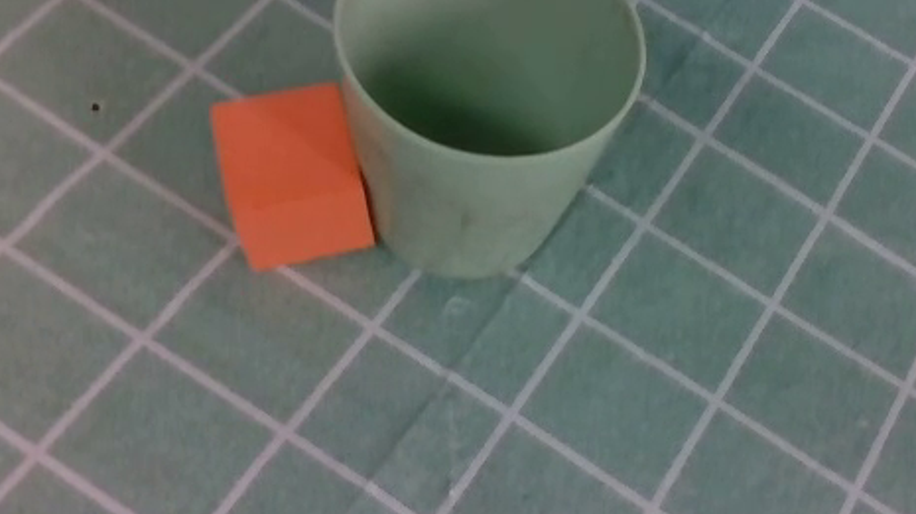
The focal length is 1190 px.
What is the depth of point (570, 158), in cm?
29.3
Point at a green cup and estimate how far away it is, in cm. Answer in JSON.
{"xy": [489, 36], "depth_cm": 34.9}
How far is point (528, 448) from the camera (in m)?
0.34
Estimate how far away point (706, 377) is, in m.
0.37
